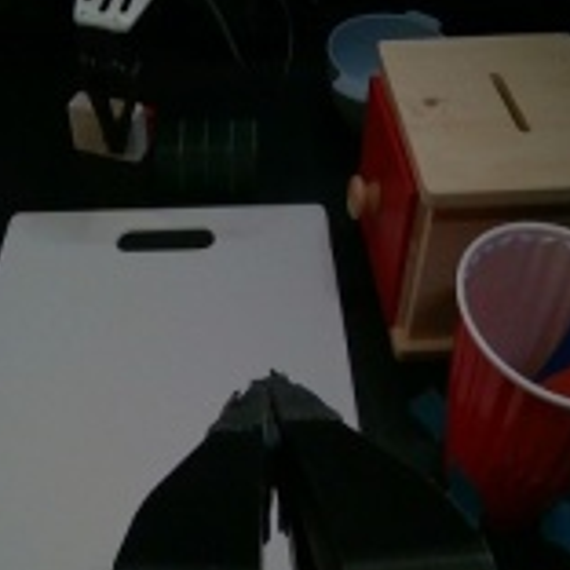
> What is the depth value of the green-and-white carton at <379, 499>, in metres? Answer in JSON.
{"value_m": null}
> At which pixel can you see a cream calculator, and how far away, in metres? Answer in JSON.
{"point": null, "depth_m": null}
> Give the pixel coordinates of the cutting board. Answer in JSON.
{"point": [111, 491]}
